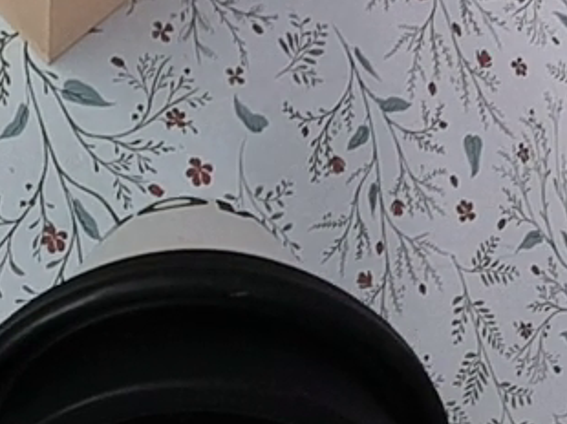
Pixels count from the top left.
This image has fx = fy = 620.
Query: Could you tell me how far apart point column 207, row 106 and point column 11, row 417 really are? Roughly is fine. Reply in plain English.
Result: About 32 cm apart.
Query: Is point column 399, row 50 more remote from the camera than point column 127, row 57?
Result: Yes.
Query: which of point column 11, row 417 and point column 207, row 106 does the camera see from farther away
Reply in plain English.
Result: Point column 207, row 106 is deeper.
